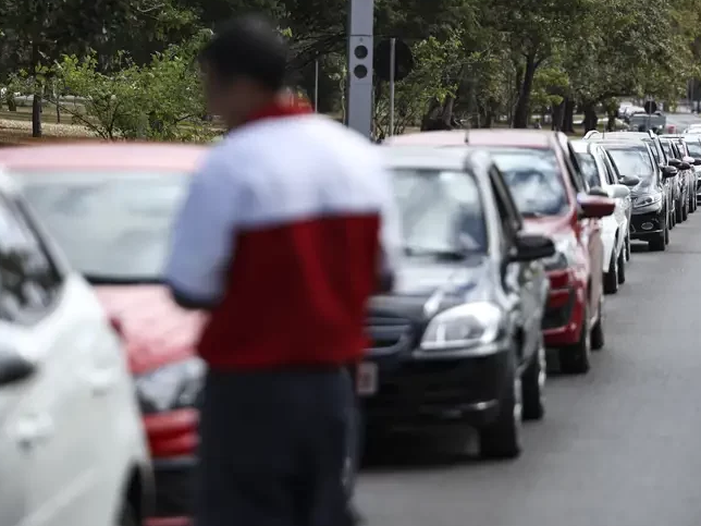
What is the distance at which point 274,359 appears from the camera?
4708mm

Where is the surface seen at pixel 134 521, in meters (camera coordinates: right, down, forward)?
(-0.66, 0.79, 6.19)

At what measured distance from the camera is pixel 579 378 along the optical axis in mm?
14021

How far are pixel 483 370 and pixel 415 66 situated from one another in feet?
107

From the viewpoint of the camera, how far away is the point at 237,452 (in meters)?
4.73

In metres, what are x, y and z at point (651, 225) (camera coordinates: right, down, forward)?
(4.29, -0.53, 28.75)

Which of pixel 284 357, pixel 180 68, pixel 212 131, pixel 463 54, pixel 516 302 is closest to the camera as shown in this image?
pixel 284 357

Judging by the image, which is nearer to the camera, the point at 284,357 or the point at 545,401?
the point at 284,357

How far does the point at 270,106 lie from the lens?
4.83 m

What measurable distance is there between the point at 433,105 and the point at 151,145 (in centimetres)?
4363

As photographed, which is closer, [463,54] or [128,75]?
[128,75]

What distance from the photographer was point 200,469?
4.79 m

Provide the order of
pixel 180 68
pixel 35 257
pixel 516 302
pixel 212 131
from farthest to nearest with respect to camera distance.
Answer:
pixel 212 131, pixel 180 68, pixel 516 302, pixel 35 257

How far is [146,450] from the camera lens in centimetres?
627

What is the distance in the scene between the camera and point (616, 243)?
2123cm

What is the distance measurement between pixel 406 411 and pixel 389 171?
207 cm

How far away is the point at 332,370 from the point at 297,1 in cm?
4775

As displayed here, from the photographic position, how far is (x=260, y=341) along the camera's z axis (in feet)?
15.4

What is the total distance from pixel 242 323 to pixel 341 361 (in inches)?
9.9

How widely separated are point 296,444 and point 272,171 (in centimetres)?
64

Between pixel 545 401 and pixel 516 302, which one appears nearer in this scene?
pixel 516 302

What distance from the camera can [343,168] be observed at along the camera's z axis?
4.77 meters

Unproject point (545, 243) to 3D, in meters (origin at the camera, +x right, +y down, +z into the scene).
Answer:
(1.05, -0.11, 10.88)
